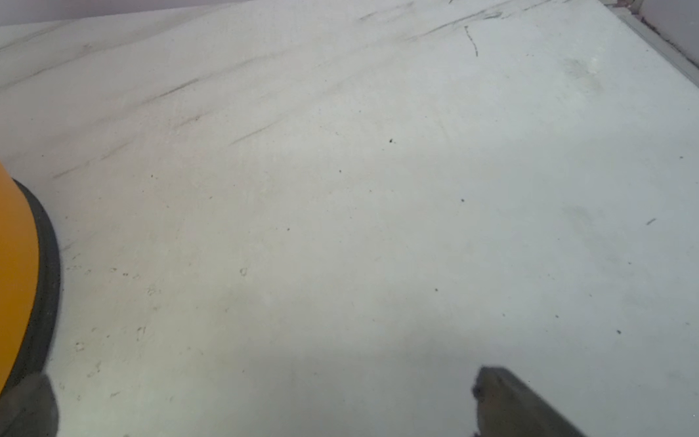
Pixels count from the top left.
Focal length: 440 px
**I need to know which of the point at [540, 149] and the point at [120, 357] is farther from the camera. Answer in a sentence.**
I'd go with the point at [540, 149].

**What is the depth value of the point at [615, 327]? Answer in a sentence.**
It's about 197 millimetres away.

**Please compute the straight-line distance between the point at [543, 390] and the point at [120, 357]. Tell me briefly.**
roughly 157 millimetres

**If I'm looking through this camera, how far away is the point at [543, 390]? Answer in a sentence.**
I'd estimate 181 millimetres.

